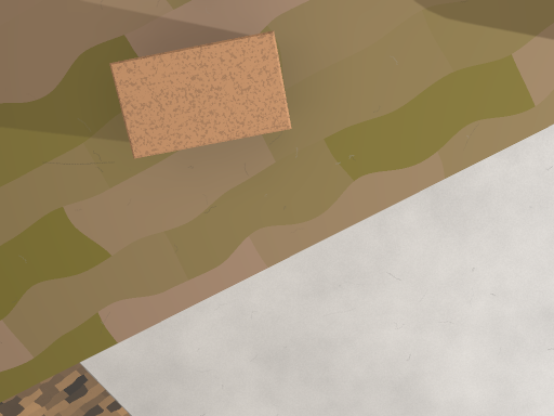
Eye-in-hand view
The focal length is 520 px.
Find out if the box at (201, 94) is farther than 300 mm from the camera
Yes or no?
no
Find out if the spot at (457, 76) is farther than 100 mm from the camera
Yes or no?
yes
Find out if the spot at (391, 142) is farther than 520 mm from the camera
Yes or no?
no
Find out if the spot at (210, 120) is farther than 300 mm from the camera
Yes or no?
no
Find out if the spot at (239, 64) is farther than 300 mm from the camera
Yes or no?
no
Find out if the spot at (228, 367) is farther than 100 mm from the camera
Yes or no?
yes
